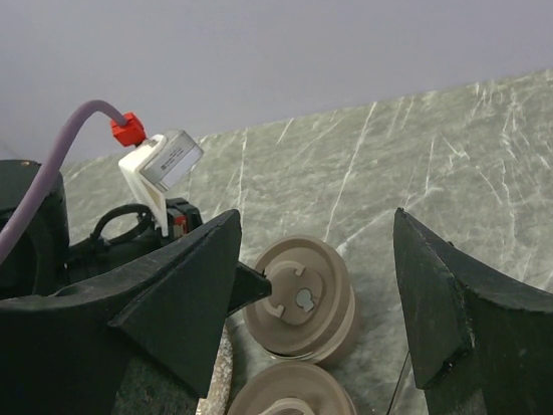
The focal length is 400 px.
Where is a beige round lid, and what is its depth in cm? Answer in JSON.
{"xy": [293, 322], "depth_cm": 38.1}
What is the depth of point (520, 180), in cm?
47.9
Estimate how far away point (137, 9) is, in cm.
58.2
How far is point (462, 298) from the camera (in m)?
0.072
